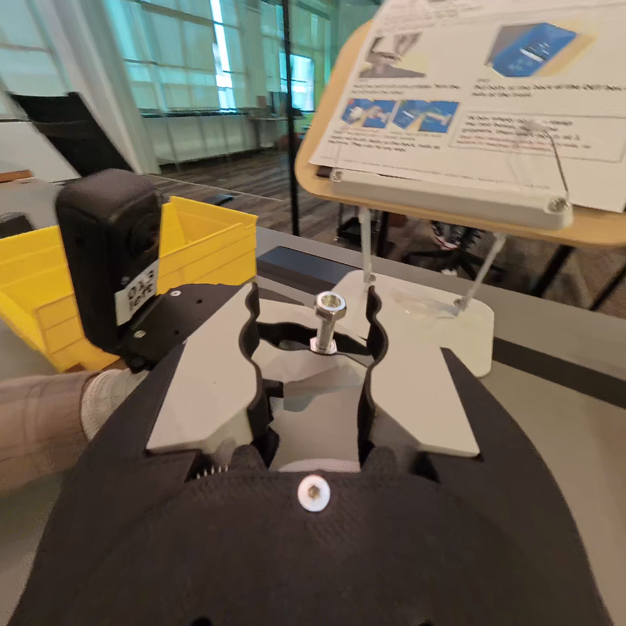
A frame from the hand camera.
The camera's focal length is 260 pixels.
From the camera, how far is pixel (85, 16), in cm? Close to 333.1 centimetres.
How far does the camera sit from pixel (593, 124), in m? Pixel (593, 124) sits about 0.216 metres away.
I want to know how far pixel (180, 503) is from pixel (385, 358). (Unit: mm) About 65 millimetres.
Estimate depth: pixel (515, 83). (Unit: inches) Somewhere near 9.6 inches.
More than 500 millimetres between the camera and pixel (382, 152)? Nope
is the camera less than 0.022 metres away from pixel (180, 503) Nope
